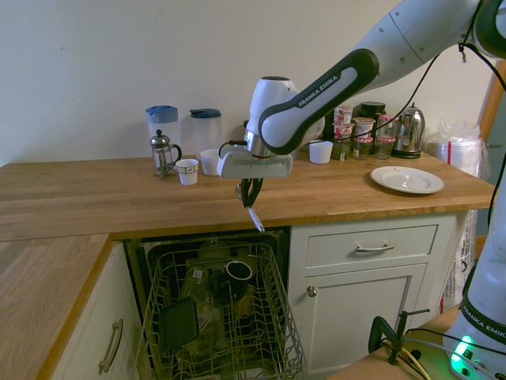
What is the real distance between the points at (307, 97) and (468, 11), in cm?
26.8
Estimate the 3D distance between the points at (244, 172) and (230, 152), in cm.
7.2
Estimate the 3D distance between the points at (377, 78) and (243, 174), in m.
0.381
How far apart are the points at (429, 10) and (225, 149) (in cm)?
47.0
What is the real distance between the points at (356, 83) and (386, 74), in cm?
5.5
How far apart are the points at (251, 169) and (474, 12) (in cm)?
51.6
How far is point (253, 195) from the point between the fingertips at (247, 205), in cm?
4.2
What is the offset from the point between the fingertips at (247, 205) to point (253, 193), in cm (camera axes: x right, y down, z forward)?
1.8, -3.3, -2.7
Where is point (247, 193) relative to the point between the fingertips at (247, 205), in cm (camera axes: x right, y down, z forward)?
0.3, -3.3, -3.4
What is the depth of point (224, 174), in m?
0.781
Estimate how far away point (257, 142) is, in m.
0.748
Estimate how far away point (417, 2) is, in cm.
50.1
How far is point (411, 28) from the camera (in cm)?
50.7
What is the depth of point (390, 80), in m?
0.569
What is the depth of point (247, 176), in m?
0.809
